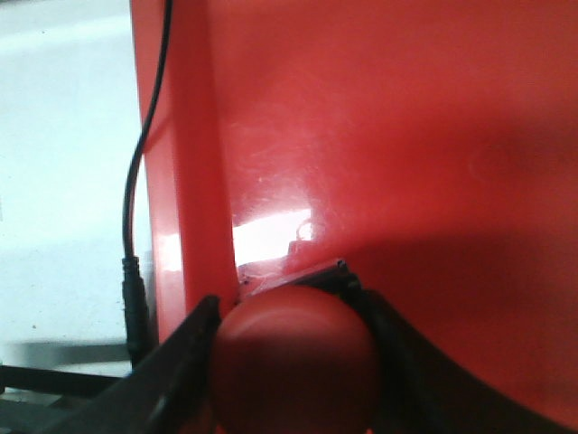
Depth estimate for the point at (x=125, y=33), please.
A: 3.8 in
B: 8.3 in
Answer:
B
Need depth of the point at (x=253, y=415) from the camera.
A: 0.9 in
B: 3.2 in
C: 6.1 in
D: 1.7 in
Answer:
B
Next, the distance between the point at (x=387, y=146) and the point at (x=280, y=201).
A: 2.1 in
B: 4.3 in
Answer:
A
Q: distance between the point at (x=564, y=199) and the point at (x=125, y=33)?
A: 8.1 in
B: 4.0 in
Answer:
A
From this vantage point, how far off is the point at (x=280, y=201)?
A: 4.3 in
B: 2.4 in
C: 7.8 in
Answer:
C
